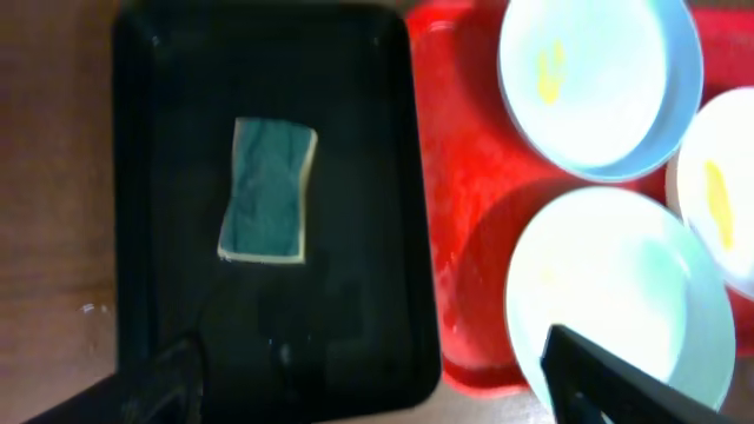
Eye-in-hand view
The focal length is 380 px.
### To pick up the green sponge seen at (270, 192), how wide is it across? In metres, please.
approx. 0.047m

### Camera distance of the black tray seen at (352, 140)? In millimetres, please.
approx. 288mm

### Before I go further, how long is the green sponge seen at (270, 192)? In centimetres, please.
approx. 9.4cm

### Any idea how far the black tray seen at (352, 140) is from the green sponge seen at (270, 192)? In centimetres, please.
approx. 7.7cm

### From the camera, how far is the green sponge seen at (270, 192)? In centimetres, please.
approx. 24.6cm

